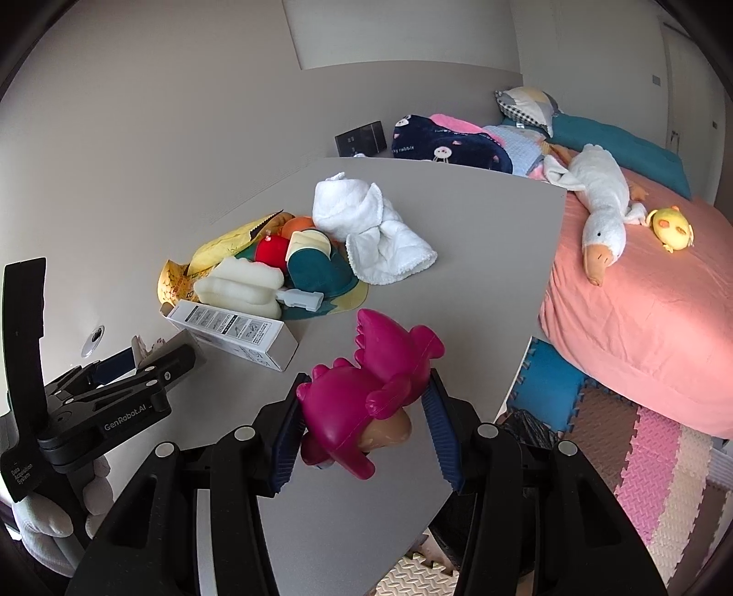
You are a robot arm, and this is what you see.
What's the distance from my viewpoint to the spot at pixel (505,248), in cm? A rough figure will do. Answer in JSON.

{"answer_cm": 24}

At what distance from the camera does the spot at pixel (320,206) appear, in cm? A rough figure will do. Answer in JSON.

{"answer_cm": 23}

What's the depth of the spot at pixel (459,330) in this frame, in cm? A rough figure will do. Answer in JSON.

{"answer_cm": 19}

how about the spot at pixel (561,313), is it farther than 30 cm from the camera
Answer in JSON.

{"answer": true}

